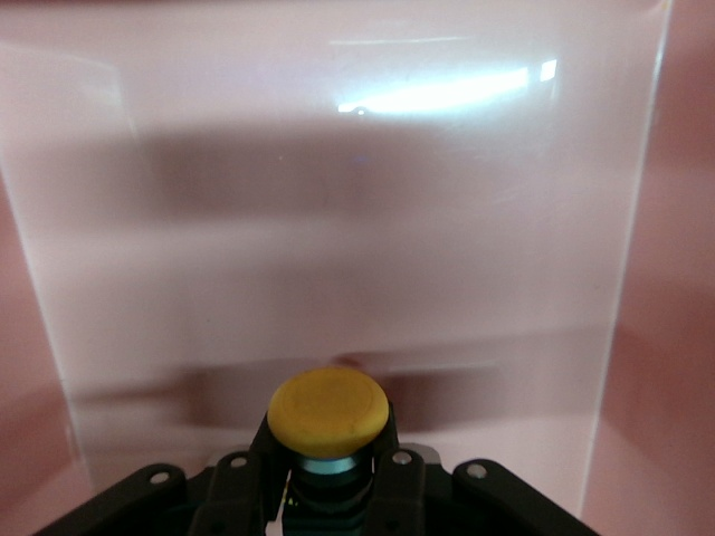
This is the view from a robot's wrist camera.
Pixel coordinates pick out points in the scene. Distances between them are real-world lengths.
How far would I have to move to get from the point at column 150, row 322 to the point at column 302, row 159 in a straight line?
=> 3.4in.
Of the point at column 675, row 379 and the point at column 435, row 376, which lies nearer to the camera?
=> The point at column 675, row 379.
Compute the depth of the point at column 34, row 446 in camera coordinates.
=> 6.5in.
